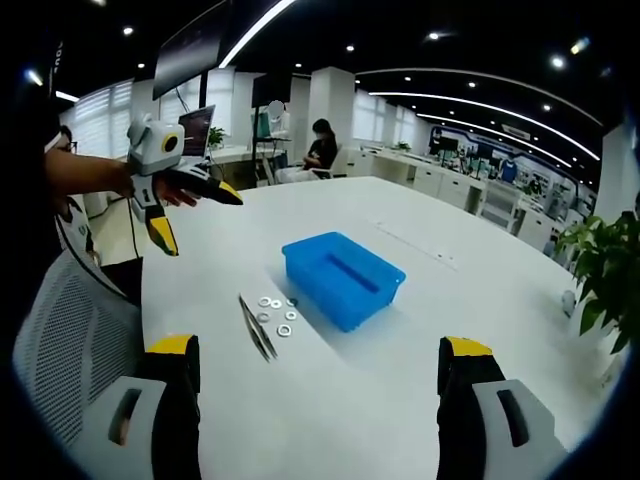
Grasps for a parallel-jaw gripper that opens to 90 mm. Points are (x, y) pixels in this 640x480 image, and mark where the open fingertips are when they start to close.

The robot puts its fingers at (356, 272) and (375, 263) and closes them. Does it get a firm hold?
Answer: Yes

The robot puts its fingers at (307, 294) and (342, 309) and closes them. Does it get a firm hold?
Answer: No

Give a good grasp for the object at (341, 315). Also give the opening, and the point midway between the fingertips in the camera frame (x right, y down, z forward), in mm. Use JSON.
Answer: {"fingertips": [[364, 296], [392, 317]], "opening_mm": 52, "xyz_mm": [78, 86, 277]}

